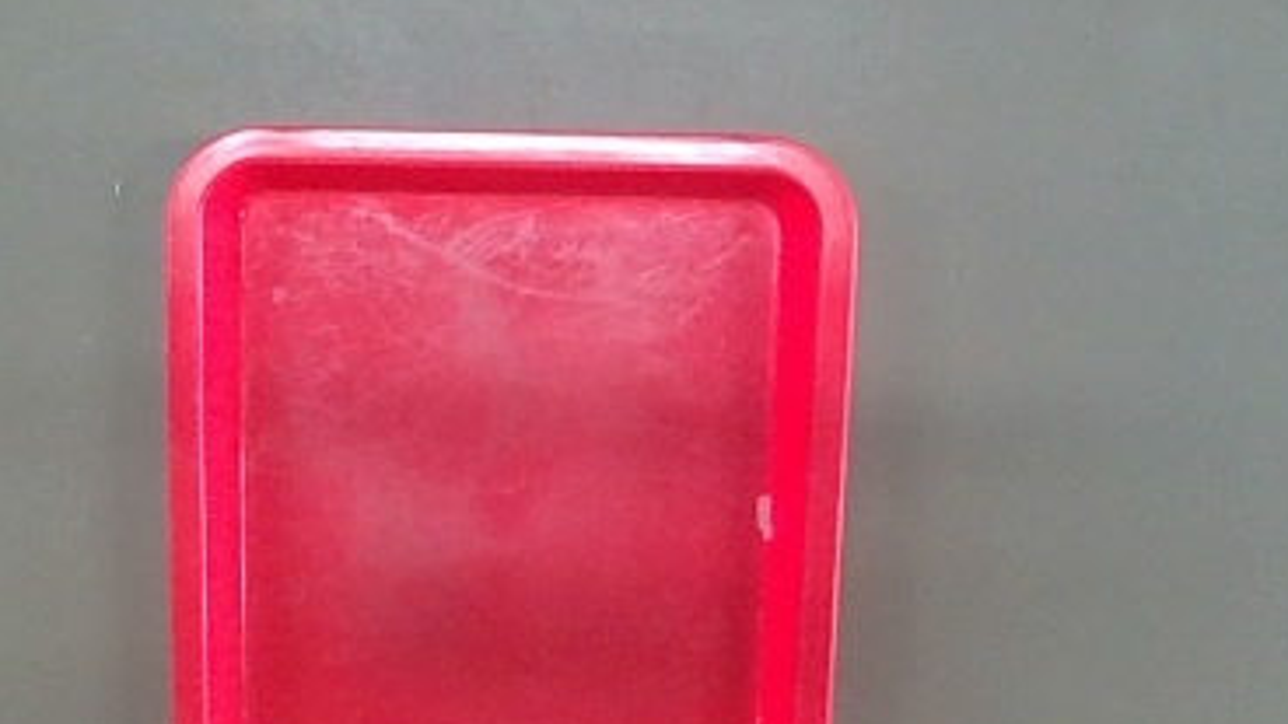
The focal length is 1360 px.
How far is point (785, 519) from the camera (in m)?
0.55
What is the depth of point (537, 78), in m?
0.54
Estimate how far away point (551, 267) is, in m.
0.55
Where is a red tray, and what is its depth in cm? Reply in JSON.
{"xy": [509, 389], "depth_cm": 55.8}
